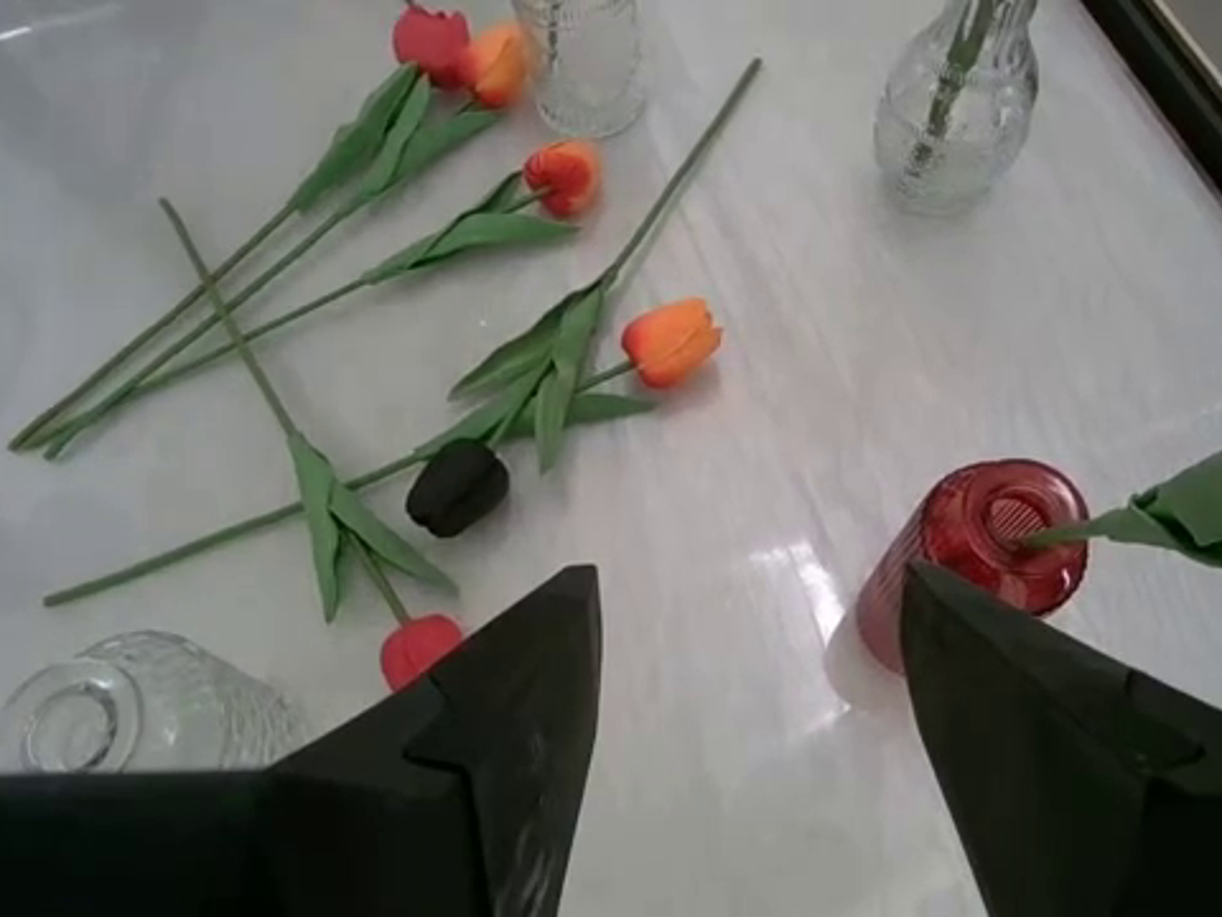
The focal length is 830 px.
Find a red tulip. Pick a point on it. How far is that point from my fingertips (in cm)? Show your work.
Where the fingertips would meet: at (758, 604), depth ≈ 10.9 cm
Red tulip: at (413, 640), depth ≈ 32.5 cm
Forward = object depth − fingertip depth = 32.5 − 10.9 = 21.6 cm
Right of the fingertips ≈ -11.4 cm
Down from the fingertips ≈ 5.1 cm
Straight-line distance = √(forward² + right² + down²) = √(21.6² + (-11.4)² + 5.1²) = 25.0 cm
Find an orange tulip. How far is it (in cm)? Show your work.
Position in the image: (673, 334)
Edges: (635, 364), (711, 317)
Size in the image = √((711 − 635)² + (364 − 317)²) = 89 px
Physical size ≈ 4.1 cm
Distance = focal length × physical size / size in the image = 830 × 4.1 / 89 = 38.2 cm
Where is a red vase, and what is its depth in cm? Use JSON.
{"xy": [1011, 497], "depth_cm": 24.1}
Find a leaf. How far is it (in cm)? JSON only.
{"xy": [316, 480], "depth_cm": 36.8}
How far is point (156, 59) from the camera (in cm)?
50.8
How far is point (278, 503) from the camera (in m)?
0.380
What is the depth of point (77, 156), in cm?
47.5
